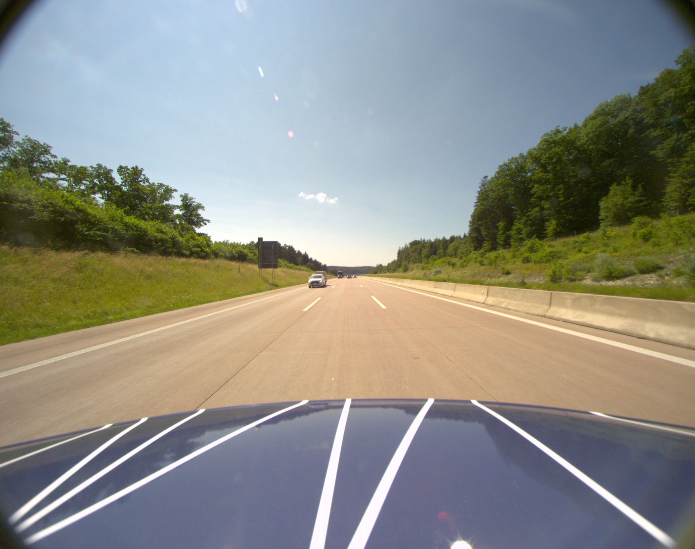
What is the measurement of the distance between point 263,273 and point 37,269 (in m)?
29.0

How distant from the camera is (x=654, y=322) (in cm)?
502

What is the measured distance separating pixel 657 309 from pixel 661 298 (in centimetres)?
91

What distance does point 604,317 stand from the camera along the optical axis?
5978mm

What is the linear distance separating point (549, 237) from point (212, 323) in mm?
75331

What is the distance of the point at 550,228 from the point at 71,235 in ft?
261

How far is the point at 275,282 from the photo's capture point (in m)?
41.1

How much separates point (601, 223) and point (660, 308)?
6334 cm

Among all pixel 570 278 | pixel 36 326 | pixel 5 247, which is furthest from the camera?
pixel 570 278

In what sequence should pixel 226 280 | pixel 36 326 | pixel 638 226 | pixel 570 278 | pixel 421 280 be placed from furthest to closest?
1. pixel 638 226
2. pixel 570 278
3. pixel 226 280
4. pixel 421 280
5. pixel 36 326

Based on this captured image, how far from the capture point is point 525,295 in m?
8.80

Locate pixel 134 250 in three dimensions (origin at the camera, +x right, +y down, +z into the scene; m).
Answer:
(-17.91, -2.26, 20.40)

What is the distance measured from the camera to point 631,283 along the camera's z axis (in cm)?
2567

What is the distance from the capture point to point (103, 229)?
18762 millimetres

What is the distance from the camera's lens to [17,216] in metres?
13.8

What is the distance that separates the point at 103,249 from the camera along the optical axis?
1837cm

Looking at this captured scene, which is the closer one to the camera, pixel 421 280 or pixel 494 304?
pixel 494 304

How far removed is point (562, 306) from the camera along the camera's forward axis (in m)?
7.21

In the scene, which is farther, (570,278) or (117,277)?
(570,278)

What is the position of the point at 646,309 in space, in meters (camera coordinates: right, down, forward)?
(6.32, 0.69, 5.18)

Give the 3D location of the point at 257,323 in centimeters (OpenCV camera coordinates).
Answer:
(-324, 165, 867)

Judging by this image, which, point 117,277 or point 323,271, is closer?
point 117,277

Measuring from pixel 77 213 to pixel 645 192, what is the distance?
8377 cm
